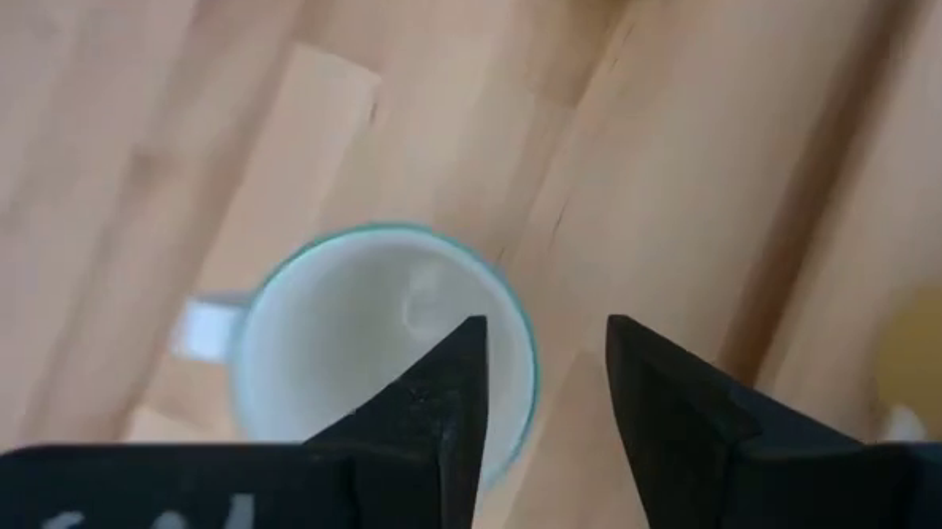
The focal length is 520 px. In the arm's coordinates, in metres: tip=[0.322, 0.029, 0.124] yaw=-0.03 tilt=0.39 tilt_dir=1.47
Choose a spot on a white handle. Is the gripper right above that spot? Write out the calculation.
White handle: pixel (210, 316)
Where the gripper would land: (517, 293)
Offset right in the image ≈ -0.096 m
Offset up in the image ≈ -0.002 m
Image right, in the arm's axes = (cos(yaw), sin(yaw)) = (cos(-0.03), sin(-0.03)) = (1.000, -0.030)
Image up, in the arm's axes = (-sin(yaw), cos(yaw)) = (0.030, 1.000)
Move = offset right * image right + offset up * image up = -0.096 * (1.000, -0.030) + (-0.002) * (0.030, 1.000) = (-0.096, 0.001) m
Target = tip + move = (0.322, 0.029) + (-0.096, 0.001) = (0.226, 0.030) m
Length of the move = sqrt((-0.096)^2 + 0.001^2) = 0.096 m
Lined up (within 0.02 m)? 0.096 >= 0.02, so no
